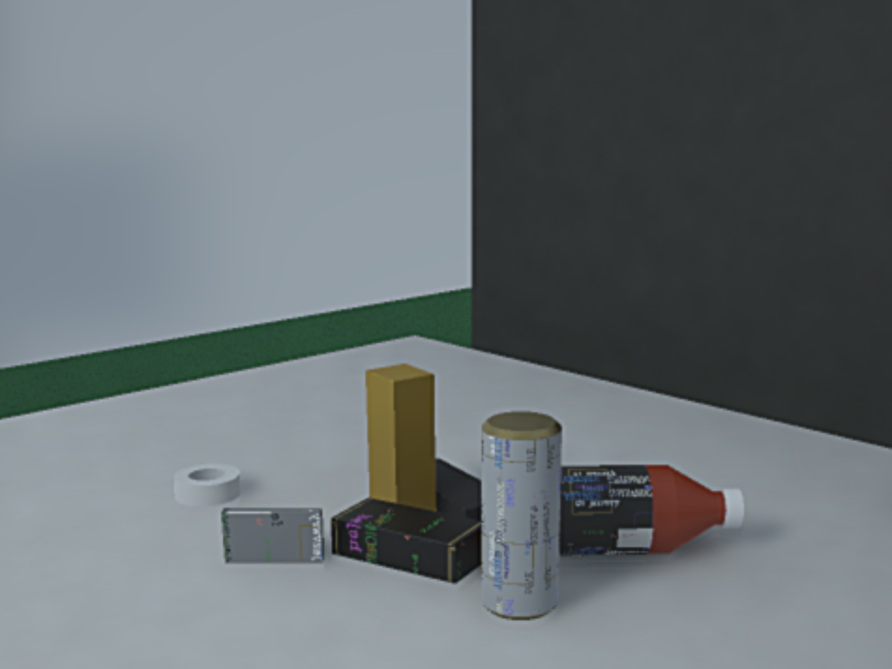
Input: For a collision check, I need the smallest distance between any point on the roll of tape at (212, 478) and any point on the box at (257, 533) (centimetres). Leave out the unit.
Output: 12
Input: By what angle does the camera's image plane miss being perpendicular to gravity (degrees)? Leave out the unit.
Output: 78
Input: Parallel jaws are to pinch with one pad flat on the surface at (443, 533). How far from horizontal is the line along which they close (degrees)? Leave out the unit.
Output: 88
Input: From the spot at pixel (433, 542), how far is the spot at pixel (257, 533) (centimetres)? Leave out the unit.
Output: 14
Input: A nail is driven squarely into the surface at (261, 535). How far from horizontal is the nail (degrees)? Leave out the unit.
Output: 0
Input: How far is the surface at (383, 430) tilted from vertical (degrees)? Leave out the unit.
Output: 0
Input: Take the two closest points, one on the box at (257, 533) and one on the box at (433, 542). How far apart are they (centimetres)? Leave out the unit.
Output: 1
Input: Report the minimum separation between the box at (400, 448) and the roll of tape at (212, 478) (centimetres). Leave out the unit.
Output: 12
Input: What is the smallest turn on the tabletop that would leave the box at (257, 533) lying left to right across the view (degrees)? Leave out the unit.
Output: 1
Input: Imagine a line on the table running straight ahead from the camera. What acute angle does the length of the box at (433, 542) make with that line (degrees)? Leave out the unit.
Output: 59
